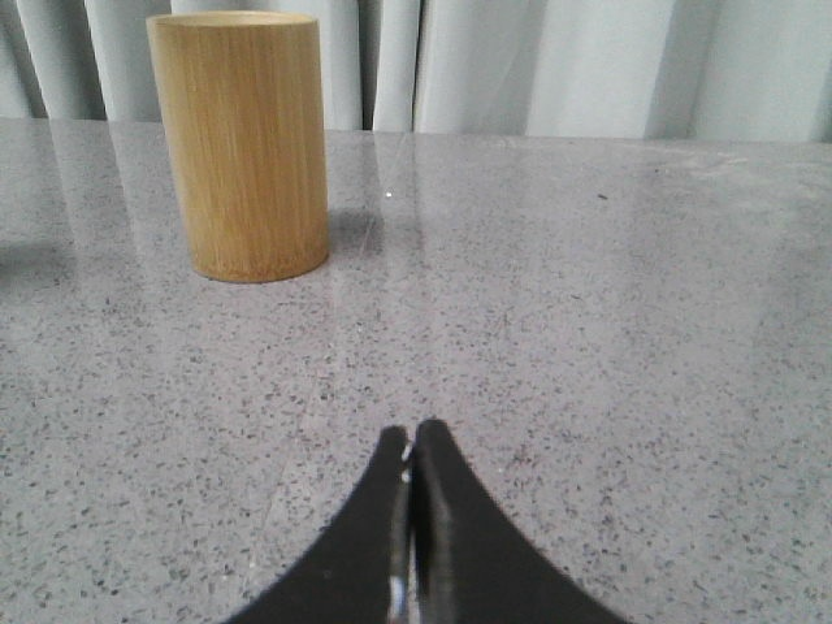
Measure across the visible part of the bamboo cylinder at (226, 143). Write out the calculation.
True span ≈ 7.9 cm
Opposite edges: (168, 146), (324, 139)
Apparent span = √((324 - 168)² + (146 - 139)²) = 156 px
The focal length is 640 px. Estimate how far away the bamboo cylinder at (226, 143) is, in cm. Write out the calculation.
Distance from the camera = focal length · true span / apparent span = 640 · 7.9 / 156 = 32.4 cm
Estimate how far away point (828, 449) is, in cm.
23.5
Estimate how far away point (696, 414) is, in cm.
25.2
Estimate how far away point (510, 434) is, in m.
0.24
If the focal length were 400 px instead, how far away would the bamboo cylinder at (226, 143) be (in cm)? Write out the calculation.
Distance from the camera = focal length · true span / apparent span = 400 · 7.9 / 156 = 20.3 cm
